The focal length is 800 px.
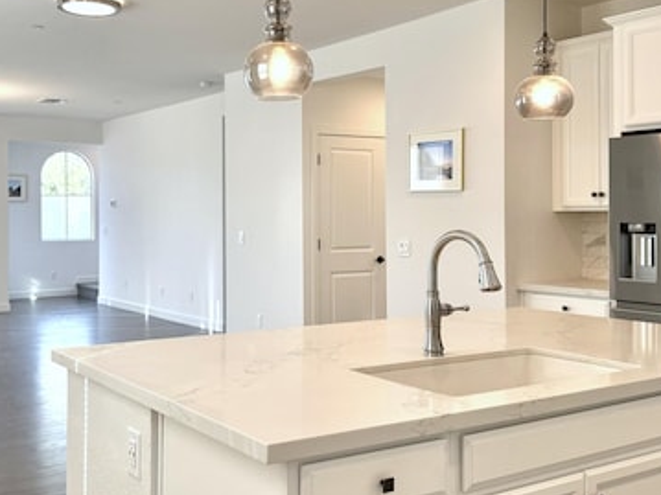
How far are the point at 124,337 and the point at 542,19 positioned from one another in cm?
542

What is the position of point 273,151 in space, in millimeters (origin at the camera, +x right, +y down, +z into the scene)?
(-511, -851, 7040)

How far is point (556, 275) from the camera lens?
17.0ft

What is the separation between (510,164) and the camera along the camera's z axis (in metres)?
4.91

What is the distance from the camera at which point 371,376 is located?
223 centimetres

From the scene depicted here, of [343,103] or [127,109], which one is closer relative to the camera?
[343,103]

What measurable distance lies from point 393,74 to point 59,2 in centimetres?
232

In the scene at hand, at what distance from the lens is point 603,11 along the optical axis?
5.20m

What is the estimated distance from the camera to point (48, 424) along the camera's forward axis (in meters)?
4.95

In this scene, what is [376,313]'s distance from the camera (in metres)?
7.19

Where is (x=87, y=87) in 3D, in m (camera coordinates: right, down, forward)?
(-2.58, -1.70, 8.27)

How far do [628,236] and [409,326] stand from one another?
1.88 m

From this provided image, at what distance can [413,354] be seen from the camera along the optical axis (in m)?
2.51

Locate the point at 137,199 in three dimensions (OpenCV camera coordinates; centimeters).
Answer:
(-264, -65, 1072)

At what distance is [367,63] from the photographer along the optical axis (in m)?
5.94

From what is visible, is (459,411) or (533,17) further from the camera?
(533,17)

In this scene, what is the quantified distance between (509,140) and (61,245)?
9.66 meters

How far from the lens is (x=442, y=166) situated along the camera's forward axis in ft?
17.3

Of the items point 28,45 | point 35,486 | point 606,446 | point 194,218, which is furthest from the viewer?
point 194,218

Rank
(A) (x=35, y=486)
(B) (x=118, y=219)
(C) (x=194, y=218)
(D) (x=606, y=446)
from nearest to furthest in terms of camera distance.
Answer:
(D) (x=606, y=446) < (A) (x=35, y=486) < (C) (x=194, y=218) < (B) (x=118, y=219)

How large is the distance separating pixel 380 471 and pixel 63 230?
477 inches

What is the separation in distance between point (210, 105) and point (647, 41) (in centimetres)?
558

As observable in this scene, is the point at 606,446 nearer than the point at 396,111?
Yes
